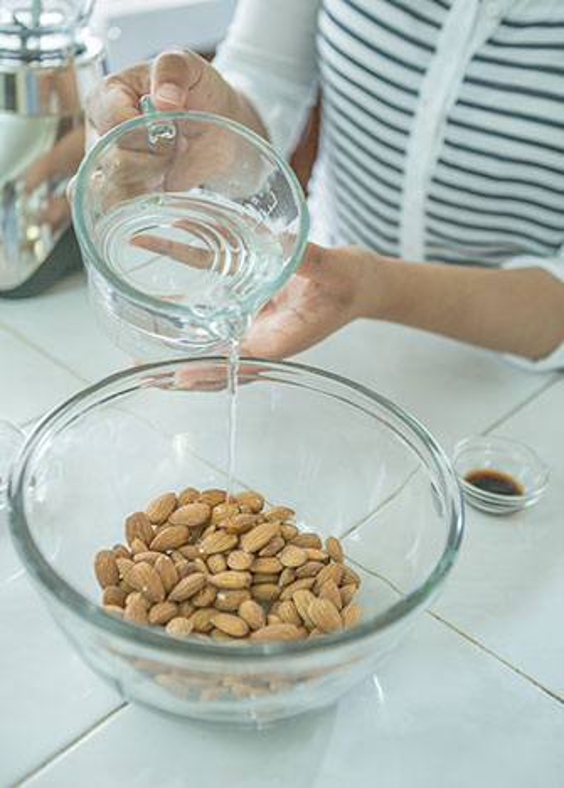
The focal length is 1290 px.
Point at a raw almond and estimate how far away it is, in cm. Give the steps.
Position in the image: (275, 633)
Edge pixels: (250, 637), (298, 630)
Size in pixels = √((298 - 250)² + (637 - 630)²) = 49 px
True size ≈ 2.3 cm
Distance = focal length × true size / size in pixels = 1290 × 2.3 / 49 = 60.6 cm
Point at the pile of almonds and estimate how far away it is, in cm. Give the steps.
Position in the image: (226, 571)
Edge pixels: (98, 554), (354, 588)
Size in pixels = √((354 - 98)² + (588 - 554)²) = 258 px
True size ≈ 12.7 cm
Distance = focal length × true size / size in pixels = 1290 × 12.7 / 258 = 63.5 cm
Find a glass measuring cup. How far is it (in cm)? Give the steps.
Position in the image: (184, 229)
Edge pixels: (160, 357), (207, 115)
Size in pixels = √((207 - 160)² + (357 - 115)²) = 247 px
True size ≈ 12.4 cm
Distance = focal length × true size / size in pixels = 1290 × 12.4 / 247 = 64.8 cm
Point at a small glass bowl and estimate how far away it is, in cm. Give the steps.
Position in the image: (504, 465)
Edge pixels: (452, 455), (544, 490)
Size in pixels = √((544 - 452)² + (490 - 455)²) = 98 px
True size ≈ 5.7 cm
Distance = focal length × true size / size in pixels = 1290 × 5.7 / 98 = 75.0 cm
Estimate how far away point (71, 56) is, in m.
0.818
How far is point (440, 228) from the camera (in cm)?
96.4
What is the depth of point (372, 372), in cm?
82.3
